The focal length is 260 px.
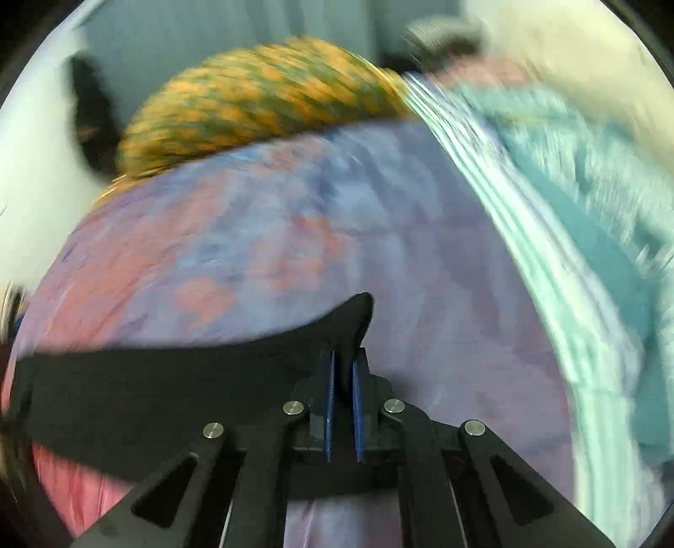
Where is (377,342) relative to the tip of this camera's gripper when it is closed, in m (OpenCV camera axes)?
(0.027, 0.004, 0.064)

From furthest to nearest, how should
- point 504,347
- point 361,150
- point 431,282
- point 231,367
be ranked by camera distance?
point 361,150, point 431,282, point 231,367, point 504,347

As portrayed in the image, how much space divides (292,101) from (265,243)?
14.81 inches

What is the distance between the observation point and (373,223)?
11.04 inches

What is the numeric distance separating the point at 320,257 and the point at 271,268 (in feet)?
0.171

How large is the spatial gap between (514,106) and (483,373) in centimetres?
57.4

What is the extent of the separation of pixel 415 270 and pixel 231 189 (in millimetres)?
353

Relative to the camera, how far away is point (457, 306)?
19.8 centimetres

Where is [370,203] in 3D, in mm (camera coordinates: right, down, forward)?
(37, -104, 304)

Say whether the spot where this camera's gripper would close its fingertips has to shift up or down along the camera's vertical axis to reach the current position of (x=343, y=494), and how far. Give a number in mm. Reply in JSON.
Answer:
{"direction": "down", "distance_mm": 96}

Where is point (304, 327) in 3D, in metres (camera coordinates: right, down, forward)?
(-0.029, 0.032, 0.210)

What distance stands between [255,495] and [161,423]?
0.650 ft

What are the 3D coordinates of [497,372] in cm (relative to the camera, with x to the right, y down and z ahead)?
(11.5, 6.1, 15.7)

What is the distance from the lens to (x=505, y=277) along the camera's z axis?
20.5cm

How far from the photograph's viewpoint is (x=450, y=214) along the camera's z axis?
269mm

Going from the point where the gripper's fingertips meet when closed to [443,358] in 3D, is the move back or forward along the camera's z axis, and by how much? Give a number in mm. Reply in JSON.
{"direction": "forward", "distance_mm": 45}

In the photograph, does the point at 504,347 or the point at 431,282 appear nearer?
the point at 504,347

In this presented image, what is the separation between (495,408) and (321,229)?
0.247 metres

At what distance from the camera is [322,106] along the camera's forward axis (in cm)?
44.7

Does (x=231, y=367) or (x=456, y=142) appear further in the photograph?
(x=456, y=142)

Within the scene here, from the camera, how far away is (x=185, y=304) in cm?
25.5

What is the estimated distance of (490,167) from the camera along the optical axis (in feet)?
1.026

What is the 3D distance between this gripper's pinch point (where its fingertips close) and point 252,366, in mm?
100

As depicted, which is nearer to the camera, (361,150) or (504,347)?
(504,347)

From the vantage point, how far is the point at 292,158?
436 millimetres

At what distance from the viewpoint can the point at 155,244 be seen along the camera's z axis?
342mm

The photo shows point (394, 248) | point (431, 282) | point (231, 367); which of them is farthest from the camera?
point (394, 248)
